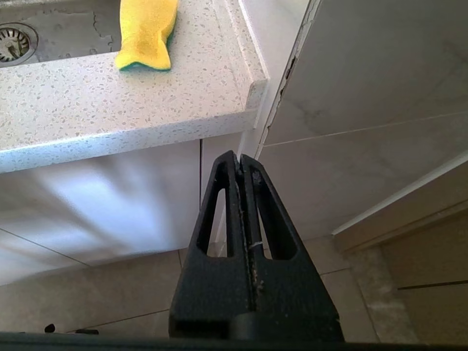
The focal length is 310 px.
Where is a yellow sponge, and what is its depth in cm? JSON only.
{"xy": [146, 15], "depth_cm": 31.4}
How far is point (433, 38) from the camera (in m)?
0.227
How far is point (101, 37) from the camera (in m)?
0.624
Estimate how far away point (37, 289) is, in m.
1.120
